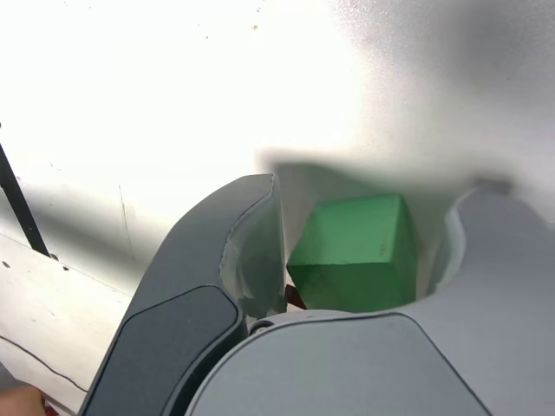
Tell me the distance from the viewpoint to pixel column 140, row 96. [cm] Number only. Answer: 15.4
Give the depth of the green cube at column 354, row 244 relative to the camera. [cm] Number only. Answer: 12.1
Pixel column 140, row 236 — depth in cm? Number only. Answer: 22.7
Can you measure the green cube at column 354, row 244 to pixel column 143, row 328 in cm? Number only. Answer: 7.7
